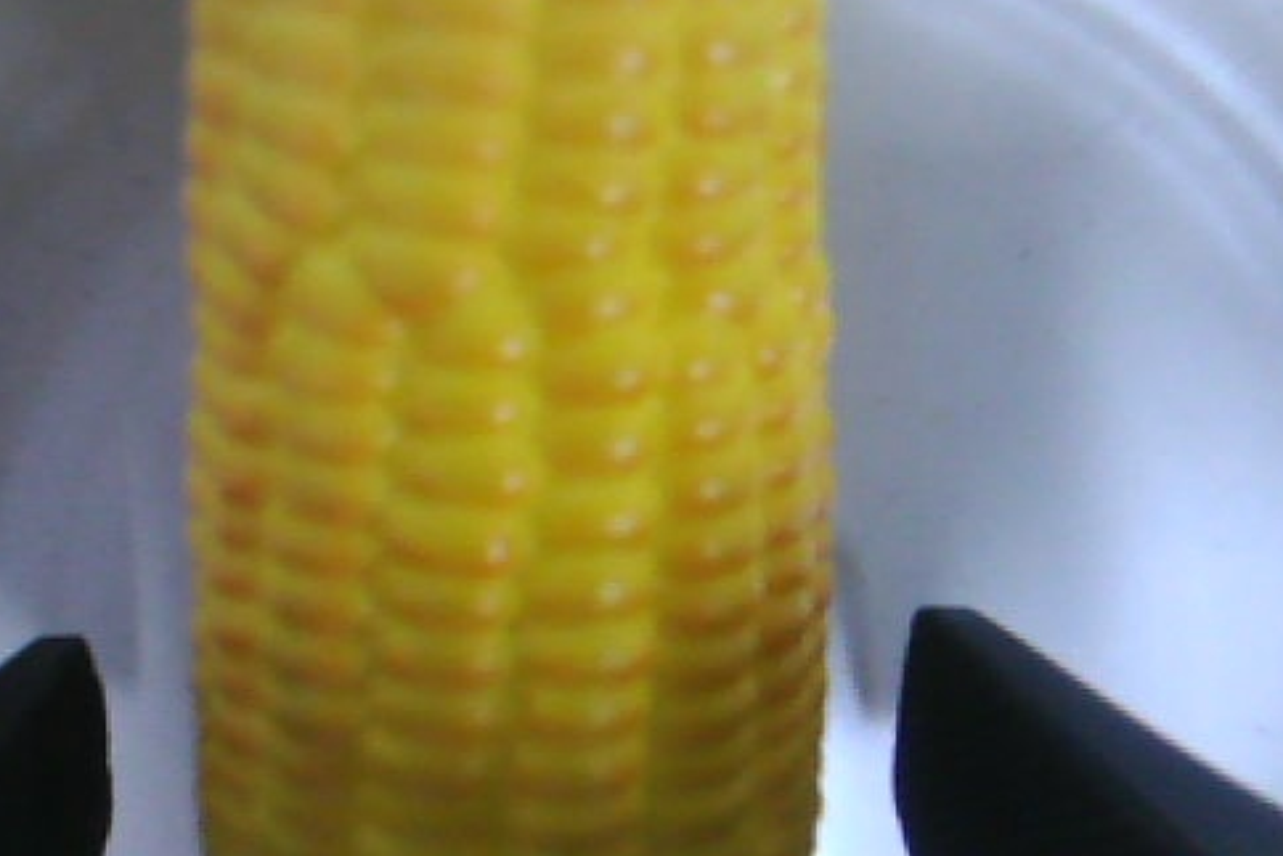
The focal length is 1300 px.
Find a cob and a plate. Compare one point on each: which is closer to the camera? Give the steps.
Cob: at (510, 475), depth ≈ 7.7 cm
Plate: at (1104, 38), depth ≈ 11.1 cm
Comparison: 7.7 < 11.1
Answer: cob
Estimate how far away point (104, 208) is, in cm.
11.9
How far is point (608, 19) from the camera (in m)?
0.074
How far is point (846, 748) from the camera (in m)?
0.128
